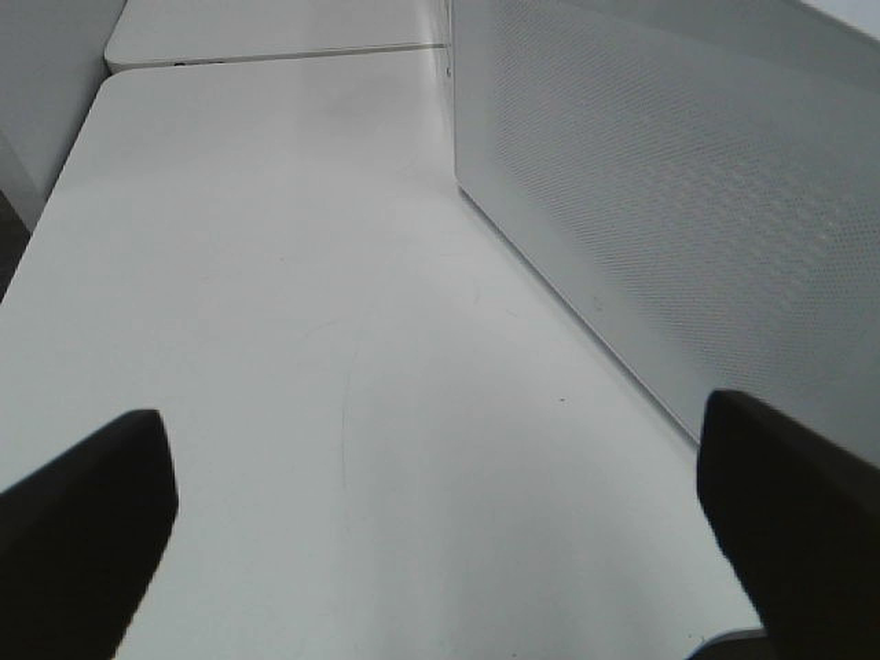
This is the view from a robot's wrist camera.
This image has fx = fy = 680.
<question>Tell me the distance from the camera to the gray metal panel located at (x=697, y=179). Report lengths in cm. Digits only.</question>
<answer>30.9</answer>
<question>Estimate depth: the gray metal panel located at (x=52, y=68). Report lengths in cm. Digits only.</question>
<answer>60.4</answer>
